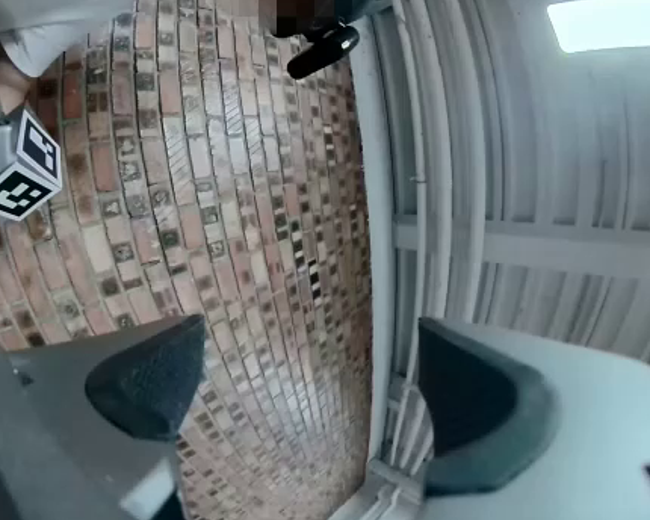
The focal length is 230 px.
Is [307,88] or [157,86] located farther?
[307,88]

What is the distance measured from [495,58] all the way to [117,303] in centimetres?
193.0

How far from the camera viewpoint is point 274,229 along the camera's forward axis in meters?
0.76

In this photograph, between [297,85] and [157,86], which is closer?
[157,86]

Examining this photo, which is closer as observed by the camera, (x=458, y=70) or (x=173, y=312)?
(x=173, y=312)

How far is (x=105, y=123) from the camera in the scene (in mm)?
321

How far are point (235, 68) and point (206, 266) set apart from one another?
2.003 feet

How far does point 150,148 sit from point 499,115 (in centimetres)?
158.7

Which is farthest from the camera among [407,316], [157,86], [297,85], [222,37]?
[407,316]

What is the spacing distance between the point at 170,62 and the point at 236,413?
47.46 inches

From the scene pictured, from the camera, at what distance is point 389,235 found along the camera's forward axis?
1.38 meters

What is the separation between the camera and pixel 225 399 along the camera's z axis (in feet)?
2.50

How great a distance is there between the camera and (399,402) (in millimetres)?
2050

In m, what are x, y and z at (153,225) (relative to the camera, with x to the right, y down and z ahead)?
(-0.430, -0.069, 0.479)

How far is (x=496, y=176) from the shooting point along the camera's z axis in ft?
3.57

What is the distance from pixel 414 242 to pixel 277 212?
0.94m

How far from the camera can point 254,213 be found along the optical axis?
688mm

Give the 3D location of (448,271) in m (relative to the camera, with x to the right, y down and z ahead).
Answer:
(0.639, 0.076, 1.139)

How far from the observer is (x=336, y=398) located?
1.35 meters

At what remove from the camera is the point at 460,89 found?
0.78 m

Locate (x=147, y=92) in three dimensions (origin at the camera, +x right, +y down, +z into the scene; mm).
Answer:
(-439, -393, 363)

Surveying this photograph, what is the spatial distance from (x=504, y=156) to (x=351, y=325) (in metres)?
1.27

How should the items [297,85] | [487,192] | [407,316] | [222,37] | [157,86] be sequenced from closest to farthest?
1. [157,86]
2. [222,37]
3. [297,85]
4. [487,192]
5. [407,316]
